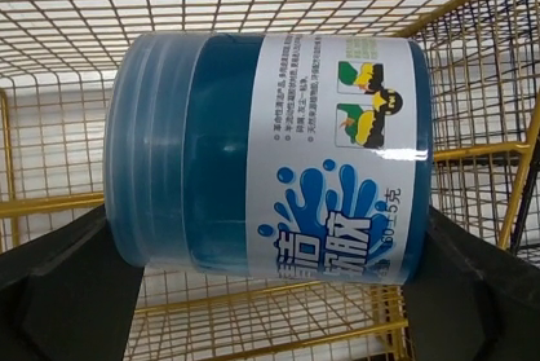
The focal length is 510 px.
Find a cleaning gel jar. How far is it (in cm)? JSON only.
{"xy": [266, 154], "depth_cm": 10.5}
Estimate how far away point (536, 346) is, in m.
0.062
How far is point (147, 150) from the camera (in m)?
0.108
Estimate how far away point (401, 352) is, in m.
0.376
